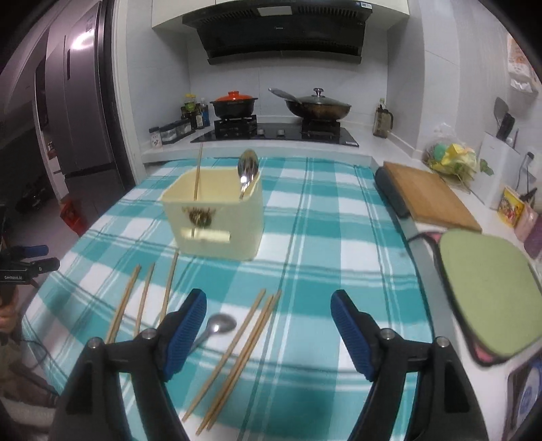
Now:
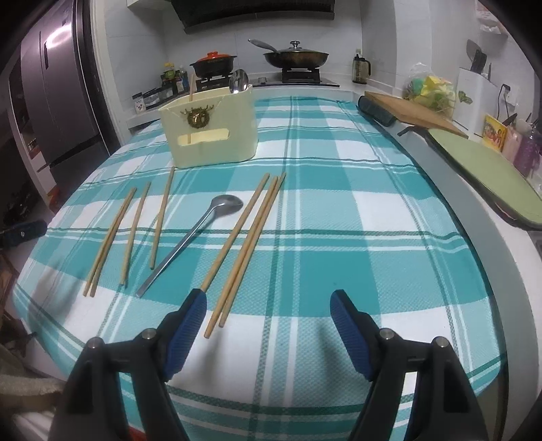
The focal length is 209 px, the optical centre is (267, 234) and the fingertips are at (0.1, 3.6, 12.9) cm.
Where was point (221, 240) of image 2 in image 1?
[213, 360]
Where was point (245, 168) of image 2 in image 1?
[244, 274]
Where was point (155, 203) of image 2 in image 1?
[158, 298]
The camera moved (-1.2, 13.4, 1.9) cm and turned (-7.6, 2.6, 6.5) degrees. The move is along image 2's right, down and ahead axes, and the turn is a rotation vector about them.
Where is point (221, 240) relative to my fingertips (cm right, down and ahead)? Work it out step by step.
Same point in image 1: (213, 360)
Lens distortion: too large to triangulate
Depth by eye ≈ 22.8 cm
Right of the camera ≈ -5.2 cm
Down from the camera ≈ 0.6 cm
Offset = (right, down, depth) - fingertips = (-5.2, 0.6, 22.8) - (0.1, 3.6, 12.9) = (-5.3, -3.0, 9.9) cm
If I closed now, would that point be between the fingertips? no
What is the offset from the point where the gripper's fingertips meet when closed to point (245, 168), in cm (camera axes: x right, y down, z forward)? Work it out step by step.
Same point in image 1: (244, 274)
Lens distortion: small
Corrected for the turn = (244, 274) rotated by (7.6, -2.6, -6.5) degrees = (238, 249)
Disparity in y = 249 - 168 = 81 px
Pixels from centre = 249 - 234 = 15 px
Depth = (focal length * move down - pixels from centre * move ahead) / disparity = (209 * 13.4 - 15 * 1.9) / 81 = (2800.6 - 28.5) / 81 = 2772.1 / 81 = 34.2 cm
Right of the camera ≈ -3.8 cm
Down from the camera ≈ -11.4 cm
Offset = (right, down, depth) - fingertips = (-3.8, -11.4, 34.2) - (0.1, 3.6, 12.9) = (-3.9, -15.0, 21.3) cm
If I closed now, would that point be between the fingertips? no
